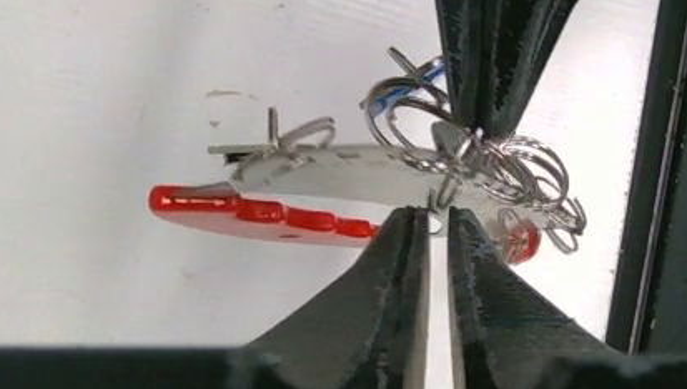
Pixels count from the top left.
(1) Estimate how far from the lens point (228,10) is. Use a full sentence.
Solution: Relative to the camera, point (228,10) sits at a depth of 392 mm.
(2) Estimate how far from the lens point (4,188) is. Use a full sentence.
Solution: Relative to the camera, point (4,188) sits at a depth of 382 mm.
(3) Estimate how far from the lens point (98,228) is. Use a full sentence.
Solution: Relative to the camera, point (98,228) sits at a depth of 384 mm.
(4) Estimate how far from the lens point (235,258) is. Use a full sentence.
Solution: Relative to the camera, point (235,258) sits at a depth of 387 mm.
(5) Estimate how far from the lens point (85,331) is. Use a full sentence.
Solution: Relative to the camera, point (85,331) sits at a depth of 382 mm.
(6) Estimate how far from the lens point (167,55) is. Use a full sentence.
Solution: Relative to the camera, point (167,55) sits at a depth of 389 mm.
